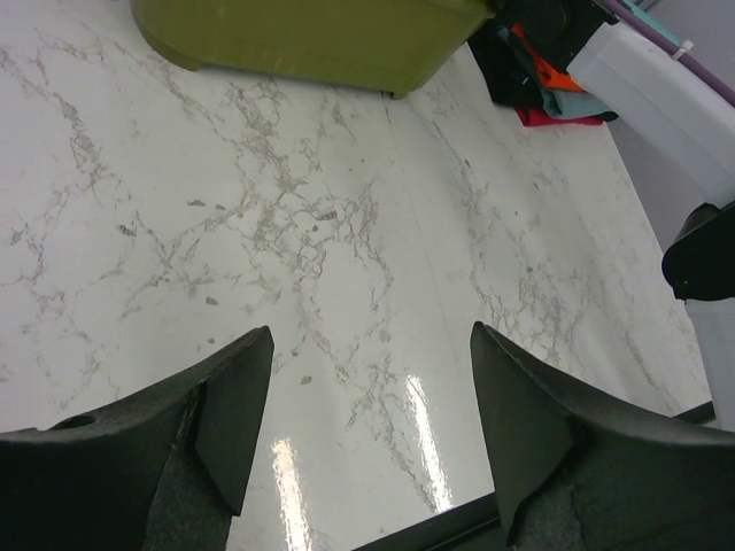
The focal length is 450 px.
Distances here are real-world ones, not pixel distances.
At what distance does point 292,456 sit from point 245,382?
273 mm

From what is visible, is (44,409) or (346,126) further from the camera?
(346,126)

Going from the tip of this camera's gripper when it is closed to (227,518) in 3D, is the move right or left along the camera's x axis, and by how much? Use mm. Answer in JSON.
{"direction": "left", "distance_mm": 33}

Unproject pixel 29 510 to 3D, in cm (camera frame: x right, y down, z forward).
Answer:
(-3.8, 2.6, 4.9)

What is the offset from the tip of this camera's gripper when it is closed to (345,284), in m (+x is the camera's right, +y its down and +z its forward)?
(-0.026, -0.013, 0.293)

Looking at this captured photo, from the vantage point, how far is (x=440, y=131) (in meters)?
0.597

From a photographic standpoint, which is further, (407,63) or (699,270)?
(407,63)

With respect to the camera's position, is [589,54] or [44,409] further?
[589,54]

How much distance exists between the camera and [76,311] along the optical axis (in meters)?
0.325

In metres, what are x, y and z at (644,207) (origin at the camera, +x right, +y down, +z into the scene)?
(0.508, -0.133, 0.833)

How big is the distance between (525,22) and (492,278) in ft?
0.895

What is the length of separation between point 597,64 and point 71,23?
0.466m

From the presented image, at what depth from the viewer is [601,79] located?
0.384 metres

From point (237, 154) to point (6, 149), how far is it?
17.8 centimetres

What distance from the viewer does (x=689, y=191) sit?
30.45 inches

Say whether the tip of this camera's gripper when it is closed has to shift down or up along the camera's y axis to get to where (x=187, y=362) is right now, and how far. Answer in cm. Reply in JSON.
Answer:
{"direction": "down", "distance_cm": 4.7}

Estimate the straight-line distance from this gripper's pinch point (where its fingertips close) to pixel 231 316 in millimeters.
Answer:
258

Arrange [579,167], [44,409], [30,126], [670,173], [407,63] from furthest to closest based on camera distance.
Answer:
[670,173] > [579,167] > [407,63] > [30,126] > [44,409]

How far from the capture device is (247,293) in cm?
39.2

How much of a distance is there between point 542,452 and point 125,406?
0.078 meters

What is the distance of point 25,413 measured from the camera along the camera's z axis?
11.45 inches

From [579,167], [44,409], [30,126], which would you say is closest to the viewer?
[44,409]

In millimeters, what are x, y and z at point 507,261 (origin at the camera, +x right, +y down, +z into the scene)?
(169, -21, 569)

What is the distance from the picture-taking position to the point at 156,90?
1.374 feet

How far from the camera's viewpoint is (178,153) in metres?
0.407

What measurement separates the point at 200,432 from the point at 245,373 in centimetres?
3.1

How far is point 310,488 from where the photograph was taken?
0.360 metres
